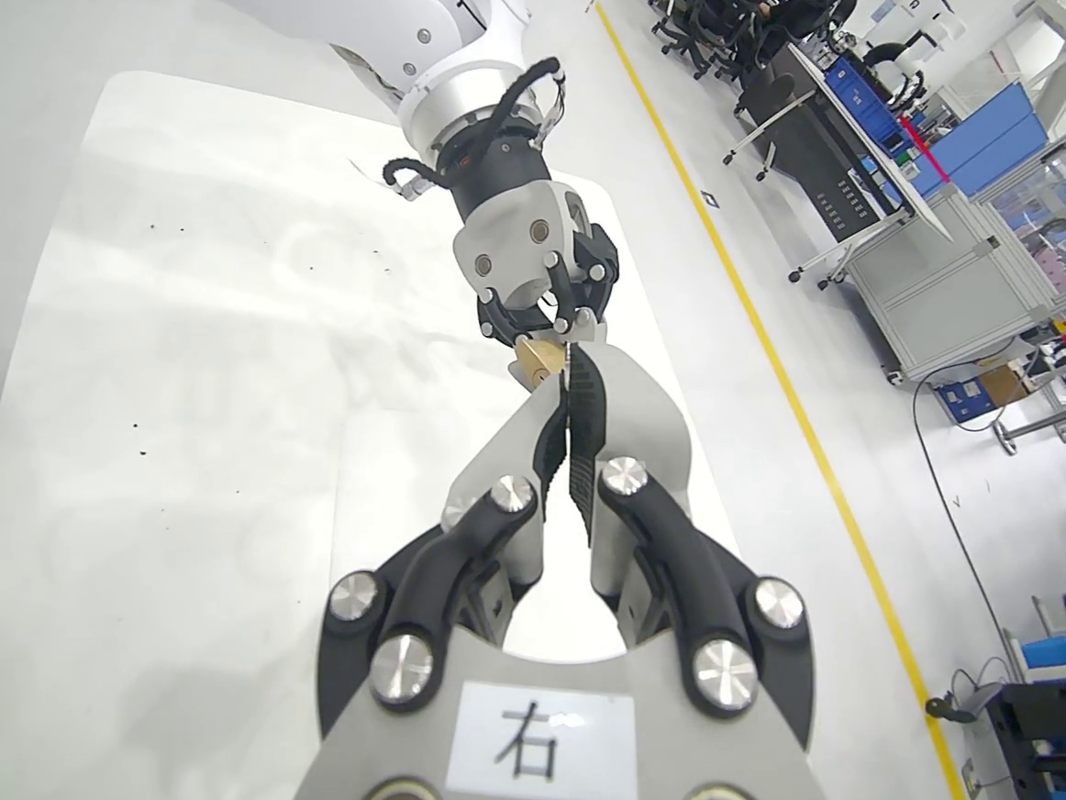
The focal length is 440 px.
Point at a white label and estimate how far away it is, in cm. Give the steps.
Position in the image: (520, 742)
Opposite edges: (455, 736), (635, 753)
Size in pixels = √((635 − 455)² + (753 − 736)²) = 181 px
Physical size ≈ 2.2 cm
Distance from the camera = focal length × physical size ÷ size in pixels = 440 × 2.2 ÷ 181 = 5.3 cm
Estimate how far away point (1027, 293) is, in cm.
207.9
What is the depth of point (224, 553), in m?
0.270
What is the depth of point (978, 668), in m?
1.703
